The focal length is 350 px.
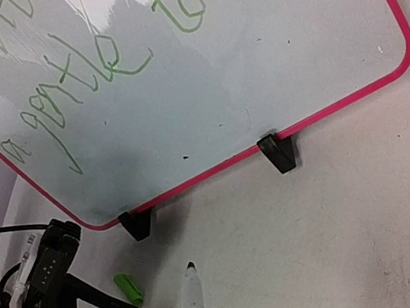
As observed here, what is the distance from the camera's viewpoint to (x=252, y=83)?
0.701 ft

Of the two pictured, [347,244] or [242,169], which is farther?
[242,169]

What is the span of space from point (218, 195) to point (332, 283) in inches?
4.90

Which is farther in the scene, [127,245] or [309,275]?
[127,245]

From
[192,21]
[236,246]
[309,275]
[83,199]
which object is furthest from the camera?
[83,199]

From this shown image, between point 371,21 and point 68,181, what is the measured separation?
0.276 m

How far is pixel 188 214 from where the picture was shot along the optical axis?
30.6 centimetres

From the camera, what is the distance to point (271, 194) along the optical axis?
0.256 m

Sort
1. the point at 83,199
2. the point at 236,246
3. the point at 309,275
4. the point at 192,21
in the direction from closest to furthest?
the point at 192,21, the point at 309,275, the point at 236,246, the point at 83,199

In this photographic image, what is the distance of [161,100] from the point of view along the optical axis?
0.757ft

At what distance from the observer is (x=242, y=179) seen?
280 millimetres

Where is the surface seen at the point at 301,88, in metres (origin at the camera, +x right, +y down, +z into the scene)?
(0.061, -0.042, 0.210)

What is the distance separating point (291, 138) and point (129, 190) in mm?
146

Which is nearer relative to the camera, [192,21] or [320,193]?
[192,21]

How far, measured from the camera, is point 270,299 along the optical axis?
0.223m

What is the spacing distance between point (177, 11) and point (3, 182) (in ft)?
2.287

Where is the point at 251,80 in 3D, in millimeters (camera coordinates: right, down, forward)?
(29, -46, 212)

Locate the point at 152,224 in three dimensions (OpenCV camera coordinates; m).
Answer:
(-0.052, 0.070, 0.334)

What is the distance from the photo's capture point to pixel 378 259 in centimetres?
18.6

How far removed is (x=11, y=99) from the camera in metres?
0.246

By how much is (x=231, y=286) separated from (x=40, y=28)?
23.1cm

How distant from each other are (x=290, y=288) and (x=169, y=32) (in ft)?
0.600

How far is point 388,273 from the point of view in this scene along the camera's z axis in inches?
7.01
